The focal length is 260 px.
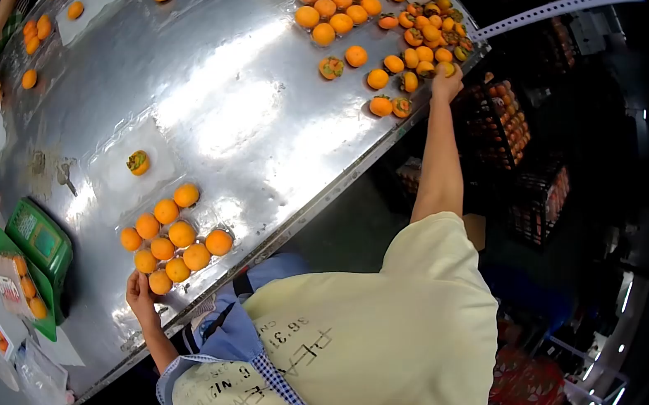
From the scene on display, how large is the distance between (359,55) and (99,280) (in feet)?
2.55

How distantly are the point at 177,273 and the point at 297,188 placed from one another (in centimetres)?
29.2

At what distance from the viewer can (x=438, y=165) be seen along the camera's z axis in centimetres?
37.8

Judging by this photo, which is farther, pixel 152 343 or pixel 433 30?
pixel 433 30

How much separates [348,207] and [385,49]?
96.3 centimetres

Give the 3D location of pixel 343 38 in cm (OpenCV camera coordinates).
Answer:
(4.8, -35.8, 47.3)

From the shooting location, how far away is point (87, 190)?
14.58 inches

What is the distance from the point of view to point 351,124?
51.7cm

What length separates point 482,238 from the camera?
4.666 feet

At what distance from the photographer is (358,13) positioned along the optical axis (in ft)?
1.49

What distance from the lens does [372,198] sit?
1.46 meters

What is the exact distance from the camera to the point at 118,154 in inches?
15.05

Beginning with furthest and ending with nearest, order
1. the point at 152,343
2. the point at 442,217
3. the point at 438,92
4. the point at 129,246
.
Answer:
the point at 438,92
the point at 129,246
the point at 152,343
the point at 442,217

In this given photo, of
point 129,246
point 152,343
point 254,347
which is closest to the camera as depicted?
point 254,347

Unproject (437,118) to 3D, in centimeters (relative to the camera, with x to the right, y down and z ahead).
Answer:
(21.5, -15.4, 42.6)

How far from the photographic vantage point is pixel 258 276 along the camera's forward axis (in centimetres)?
42.9

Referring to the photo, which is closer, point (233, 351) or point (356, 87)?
point (233, 351)

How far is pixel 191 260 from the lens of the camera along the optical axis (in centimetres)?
41.7

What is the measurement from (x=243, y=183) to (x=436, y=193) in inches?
13.64

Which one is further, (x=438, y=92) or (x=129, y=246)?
(x=438, y=92)

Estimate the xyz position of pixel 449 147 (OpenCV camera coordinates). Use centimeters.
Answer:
(21.5, -9.2, 39.3)

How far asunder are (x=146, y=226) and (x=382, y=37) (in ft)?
2.17

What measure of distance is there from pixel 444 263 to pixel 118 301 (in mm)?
651
